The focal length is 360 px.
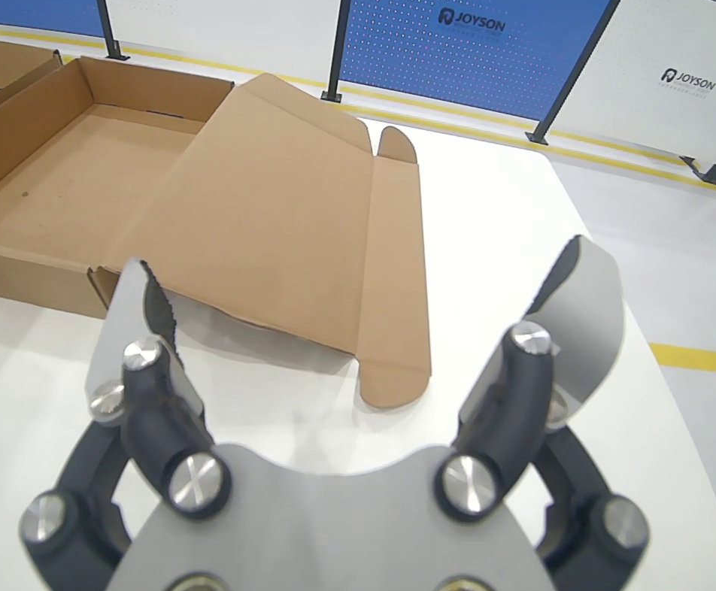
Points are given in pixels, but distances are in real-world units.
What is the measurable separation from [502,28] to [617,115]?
3.401ft

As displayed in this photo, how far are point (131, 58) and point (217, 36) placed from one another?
658mm

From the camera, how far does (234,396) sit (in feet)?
0.897

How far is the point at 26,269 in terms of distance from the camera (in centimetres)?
23.8

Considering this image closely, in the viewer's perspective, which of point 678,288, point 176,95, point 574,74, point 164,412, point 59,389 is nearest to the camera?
point 164,412

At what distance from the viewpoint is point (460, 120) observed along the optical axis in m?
2.373

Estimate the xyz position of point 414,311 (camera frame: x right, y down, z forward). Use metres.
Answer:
(0.053, 0.015, 0.345)

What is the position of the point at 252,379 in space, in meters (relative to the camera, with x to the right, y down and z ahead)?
(-0.081, 0.064, 0.284)

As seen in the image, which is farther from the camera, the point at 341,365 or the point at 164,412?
the point at 341,365

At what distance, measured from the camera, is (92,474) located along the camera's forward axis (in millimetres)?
74

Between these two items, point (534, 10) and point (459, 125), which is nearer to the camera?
point (534, 10)

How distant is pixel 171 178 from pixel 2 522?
0.859 ft

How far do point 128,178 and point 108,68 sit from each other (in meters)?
0.180

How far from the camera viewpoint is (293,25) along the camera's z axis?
1.970 meters

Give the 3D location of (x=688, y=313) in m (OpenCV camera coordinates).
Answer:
(1.474, 0.084, 1.624)

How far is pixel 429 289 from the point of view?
1.214 ft

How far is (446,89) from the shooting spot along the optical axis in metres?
2.256

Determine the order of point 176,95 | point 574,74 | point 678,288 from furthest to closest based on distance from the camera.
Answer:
point 574,74 → point 678,288 → point 176,95

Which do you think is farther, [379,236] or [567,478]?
[379,236]

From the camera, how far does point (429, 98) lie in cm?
232.3

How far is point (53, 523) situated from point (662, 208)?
9.451 ft

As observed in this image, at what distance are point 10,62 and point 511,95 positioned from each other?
259.7cm

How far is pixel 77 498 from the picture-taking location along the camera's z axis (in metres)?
0.069
